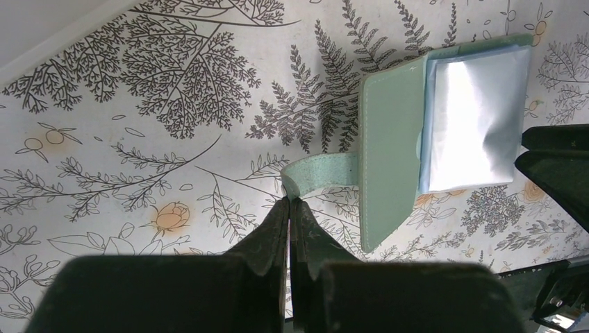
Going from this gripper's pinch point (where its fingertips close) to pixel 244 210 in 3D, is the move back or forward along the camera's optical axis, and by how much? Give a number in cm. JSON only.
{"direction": "forward", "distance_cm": 3.5}

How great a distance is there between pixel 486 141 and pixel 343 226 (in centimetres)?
11.2

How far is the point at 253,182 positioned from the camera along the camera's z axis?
178 millimetres

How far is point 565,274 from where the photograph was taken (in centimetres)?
35.8

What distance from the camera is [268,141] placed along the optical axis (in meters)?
0.17

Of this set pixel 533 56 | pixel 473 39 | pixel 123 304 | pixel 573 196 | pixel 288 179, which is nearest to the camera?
pixel 123 304

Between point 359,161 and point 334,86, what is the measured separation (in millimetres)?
48

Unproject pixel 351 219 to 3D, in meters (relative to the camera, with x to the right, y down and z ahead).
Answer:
(0.040, 0.036, 0.216)

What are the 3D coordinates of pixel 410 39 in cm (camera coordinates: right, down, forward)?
(6.8, -7.7, 17.6)

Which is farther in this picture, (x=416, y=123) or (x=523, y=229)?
(x=523, y=229)

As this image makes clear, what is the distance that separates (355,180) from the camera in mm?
170

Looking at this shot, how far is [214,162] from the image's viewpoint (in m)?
0.17

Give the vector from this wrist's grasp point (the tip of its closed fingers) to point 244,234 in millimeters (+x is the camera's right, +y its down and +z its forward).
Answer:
(-30, 22, 41)

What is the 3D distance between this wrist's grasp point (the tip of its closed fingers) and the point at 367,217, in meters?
0.04

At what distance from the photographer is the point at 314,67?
163 millimetres

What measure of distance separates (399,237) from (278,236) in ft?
0.58

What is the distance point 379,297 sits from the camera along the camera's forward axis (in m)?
0.03

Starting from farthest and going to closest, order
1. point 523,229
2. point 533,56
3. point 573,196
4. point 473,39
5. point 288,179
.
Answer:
point 523,229 → point 533,56 → point 473,39 → point 573,196 → point 288,179

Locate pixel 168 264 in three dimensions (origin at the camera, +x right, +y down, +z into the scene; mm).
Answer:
(-14, 10, 32)

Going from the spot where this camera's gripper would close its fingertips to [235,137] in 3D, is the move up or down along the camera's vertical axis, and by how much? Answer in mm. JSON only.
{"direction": "up", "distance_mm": 36}

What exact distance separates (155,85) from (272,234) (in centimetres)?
9.6

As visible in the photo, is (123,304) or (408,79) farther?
(408,79)

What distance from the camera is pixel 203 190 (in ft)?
0.56

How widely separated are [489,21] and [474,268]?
0.22 metres

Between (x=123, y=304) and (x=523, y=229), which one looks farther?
(x=523, y=229)

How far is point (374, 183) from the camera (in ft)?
0.53

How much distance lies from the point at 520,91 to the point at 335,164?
5.25 inches
